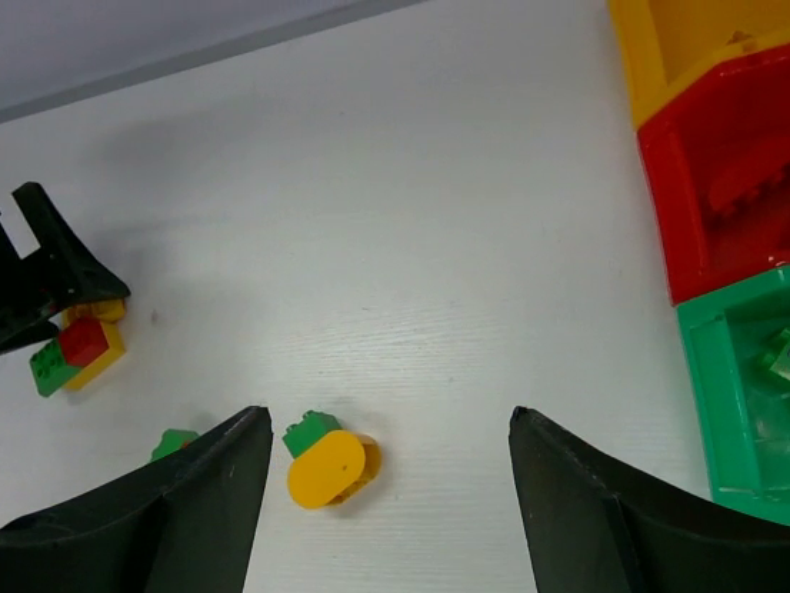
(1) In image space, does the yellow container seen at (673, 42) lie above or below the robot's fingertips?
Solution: Above.
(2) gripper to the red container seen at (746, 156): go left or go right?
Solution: Right.
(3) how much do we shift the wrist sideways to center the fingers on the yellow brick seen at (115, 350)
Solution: Left by 24.3 cm.
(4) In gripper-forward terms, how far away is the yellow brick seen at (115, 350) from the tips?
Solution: 23.4 cm.
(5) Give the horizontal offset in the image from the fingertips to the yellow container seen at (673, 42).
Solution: Right by 19.6 cm.
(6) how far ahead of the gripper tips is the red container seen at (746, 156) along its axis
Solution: 22.0 cm.
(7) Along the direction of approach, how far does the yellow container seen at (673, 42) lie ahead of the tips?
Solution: 32.9 cm.
